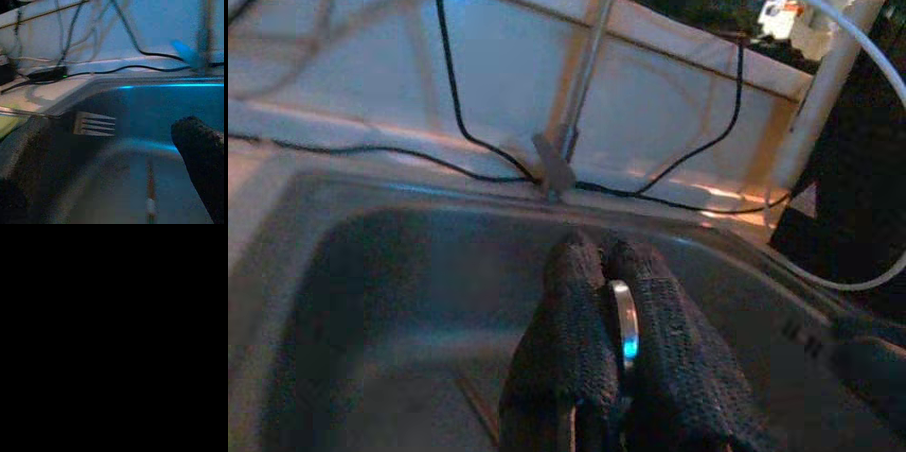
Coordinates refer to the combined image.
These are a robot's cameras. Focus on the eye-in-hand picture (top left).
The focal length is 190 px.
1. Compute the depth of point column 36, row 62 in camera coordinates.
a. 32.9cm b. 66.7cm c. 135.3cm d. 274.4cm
b
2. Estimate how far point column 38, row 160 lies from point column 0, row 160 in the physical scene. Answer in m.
0.019m
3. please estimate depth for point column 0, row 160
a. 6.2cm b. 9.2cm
a
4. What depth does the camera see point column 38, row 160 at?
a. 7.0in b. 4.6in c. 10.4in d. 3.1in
d
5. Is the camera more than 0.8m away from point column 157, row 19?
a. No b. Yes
a
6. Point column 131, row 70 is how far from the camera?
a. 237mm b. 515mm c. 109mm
b
